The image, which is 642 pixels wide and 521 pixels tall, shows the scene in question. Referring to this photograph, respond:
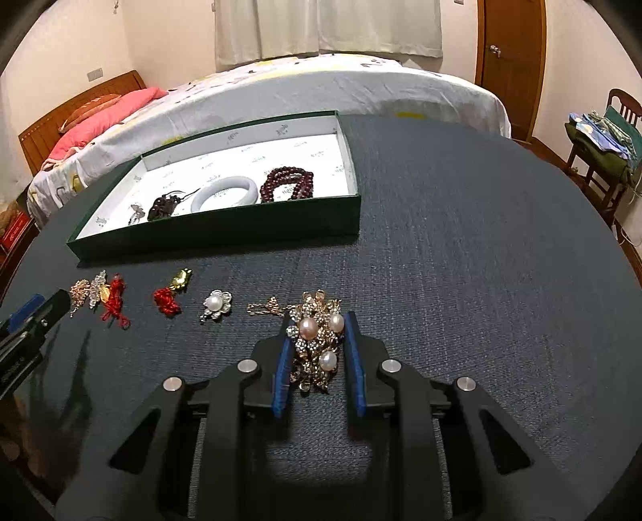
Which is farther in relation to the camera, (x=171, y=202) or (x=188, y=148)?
(x=188, y=148)

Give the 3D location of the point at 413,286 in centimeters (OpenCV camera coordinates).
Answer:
(5.8, 1.7, 14.6)

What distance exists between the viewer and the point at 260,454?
88 millimetres

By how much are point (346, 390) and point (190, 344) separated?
96 millimetres

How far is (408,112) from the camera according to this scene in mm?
438

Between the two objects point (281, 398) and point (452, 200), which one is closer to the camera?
point (281, 398)

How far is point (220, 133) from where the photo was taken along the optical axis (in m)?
0.30

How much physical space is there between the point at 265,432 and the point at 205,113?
2.000 ft

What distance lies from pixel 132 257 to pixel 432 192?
0.970ft

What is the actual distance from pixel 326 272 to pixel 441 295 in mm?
75

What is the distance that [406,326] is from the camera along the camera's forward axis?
12.9 centimetres

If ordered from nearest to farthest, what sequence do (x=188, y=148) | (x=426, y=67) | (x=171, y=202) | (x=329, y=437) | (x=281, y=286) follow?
(x=329, y=437) < (x=281, y=286) < (x=171, y=202) < (x=188, y=148) < (x=426, y=67)

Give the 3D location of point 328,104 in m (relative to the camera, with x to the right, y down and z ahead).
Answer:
(0.018, -0.320, 0.443)

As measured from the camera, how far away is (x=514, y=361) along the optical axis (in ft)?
0.33

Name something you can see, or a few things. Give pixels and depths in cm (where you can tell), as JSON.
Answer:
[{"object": "green box", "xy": [217, 231], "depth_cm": 16.9}, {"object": "white bangle", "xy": [225, 192]}, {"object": "red knot charm", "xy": [166, 298], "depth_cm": 14.1}, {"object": "dark pendant", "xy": [161, 206], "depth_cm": 21.8}, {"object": "pearl flower", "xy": [217, 304], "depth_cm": 14.2}, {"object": "round dark table", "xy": [481, 239], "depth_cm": 16.7}]

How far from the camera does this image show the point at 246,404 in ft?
0.20

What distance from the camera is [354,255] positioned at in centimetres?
16.8

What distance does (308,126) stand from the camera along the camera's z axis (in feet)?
0.98
